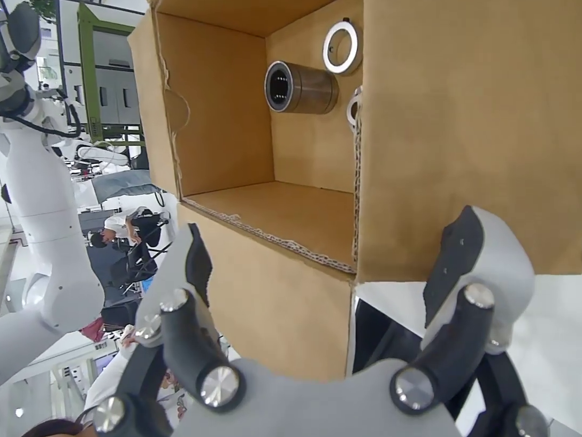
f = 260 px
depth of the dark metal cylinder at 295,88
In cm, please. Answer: Maybe 25.2 centimetres.
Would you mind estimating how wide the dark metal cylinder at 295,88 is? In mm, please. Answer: Probably around 46 millimetres.
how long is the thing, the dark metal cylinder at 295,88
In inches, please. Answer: 3.3 inches.
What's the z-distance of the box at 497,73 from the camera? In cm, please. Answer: 10.5 centimetres, roughly.
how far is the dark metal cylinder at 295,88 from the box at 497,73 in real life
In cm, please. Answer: Somewhere around 19.2 centimetres.
